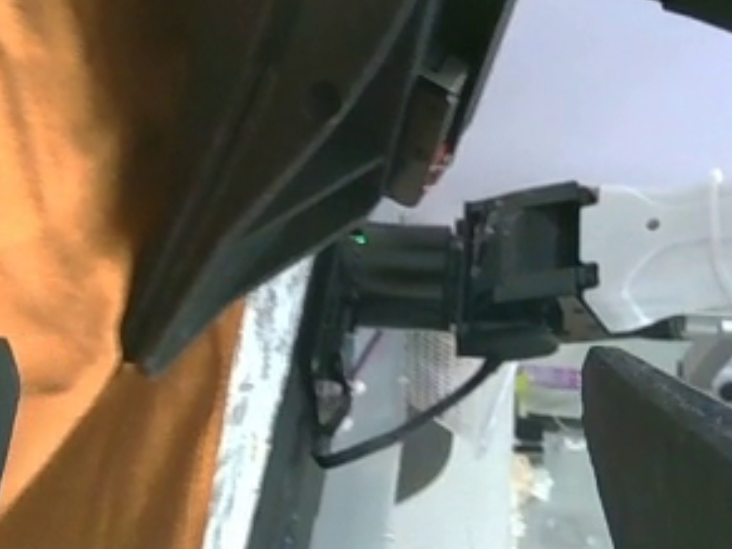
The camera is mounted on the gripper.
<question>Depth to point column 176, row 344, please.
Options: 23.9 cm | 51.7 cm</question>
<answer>23.9 cm</answer>
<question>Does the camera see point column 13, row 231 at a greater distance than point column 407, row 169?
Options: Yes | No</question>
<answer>No</answer>
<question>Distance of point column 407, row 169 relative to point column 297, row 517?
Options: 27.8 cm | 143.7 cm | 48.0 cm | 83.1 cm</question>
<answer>27.8 cm</answer>
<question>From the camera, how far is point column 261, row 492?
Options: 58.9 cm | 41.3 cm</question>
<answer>41.3 cm</answer>
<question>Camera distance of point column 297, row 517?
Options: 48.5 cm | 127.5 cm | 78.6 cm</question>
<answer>48.5 cm</answer>
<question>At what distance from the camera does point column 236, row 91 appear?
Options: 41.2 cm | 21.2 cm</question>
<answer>21.2 cm</answer>
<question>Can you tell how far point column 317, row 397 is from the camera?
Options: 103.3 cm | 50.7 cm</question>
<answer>50.7 cm</answer>
